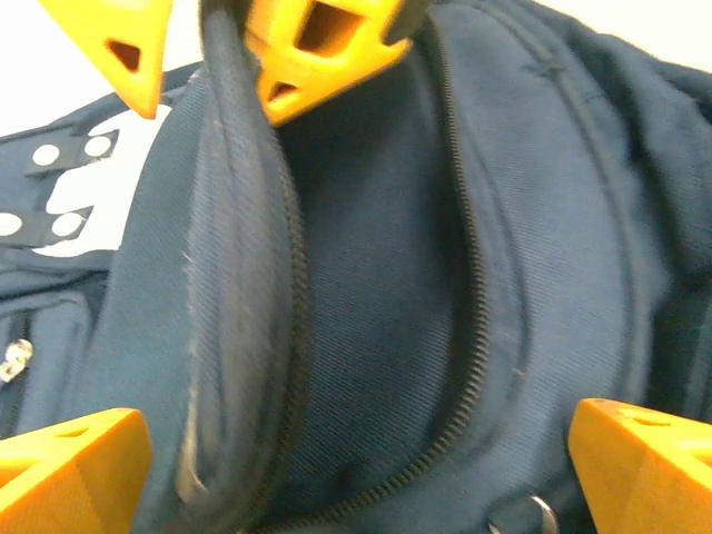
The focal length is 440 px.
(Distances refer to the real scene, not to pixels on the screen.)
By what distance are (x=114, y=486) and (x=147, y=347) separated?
0.074 metres

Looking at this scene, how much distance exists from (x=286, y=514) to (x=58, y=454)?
0.179 feet

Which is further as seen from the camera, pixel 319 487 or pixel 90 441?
pixel 319 487

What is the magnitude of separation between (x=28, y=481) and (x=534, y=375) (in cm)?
10.0

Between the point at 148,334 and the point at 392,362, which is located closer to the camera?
the point at 392,362

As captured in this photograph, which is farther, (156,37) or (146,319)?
(146,319)

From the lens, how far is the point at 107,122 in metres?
0.270

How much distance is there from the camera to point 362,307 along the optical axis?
0.390 feet

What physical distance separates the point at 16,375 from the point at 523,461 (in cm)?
19.6

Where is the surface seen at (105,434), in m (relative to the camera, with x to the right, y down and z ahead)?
(-0.045, 0.031, 0.079)

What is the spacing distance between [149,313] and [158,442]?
0.168ft

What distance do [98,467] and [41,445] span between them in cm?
1.0

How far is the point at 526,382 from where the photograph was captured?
0.102 metres

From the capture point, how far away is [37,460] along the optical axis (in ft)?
0.233

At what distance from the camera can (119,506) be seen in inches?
3.26

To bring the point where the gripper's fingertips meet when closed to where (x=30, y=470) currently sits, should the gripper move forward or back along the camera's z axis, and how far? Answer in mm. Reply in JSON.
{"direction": "back", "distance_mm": 24}

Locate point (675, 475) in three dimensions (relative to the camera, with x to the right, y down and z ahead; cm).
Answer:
(4.8, 3.1, 6.4)

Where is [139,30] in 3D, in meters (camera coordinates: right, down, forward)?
(-0.034, -0.038, 0.069)

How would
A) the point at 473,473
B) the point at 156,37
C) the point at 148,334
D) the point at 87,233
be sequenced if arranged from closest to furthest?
the point at 156,37 < the point at 473,473 < the point at 148,334 < the point at 87,233

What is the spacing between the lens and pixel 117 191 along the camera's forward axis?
229mm

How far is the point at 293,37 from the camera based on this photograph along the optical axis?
0.246 feet

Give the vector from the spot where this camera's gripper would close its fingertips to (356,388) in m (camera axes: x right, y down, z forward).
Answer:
(0.000, -0.003, 0.016)

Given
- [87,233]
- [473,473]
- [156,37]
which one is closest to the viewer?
[156,37]

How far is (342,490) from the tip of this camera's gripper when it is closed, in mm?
23

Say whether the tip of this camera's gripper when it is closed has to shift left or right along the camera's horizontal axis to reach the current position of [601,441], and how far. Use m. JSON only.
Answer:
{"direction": "right", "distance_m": 0.047}

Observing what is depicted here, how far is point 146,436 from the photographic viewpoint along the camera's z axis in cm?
9.3

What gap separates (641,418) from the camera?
0.261ft
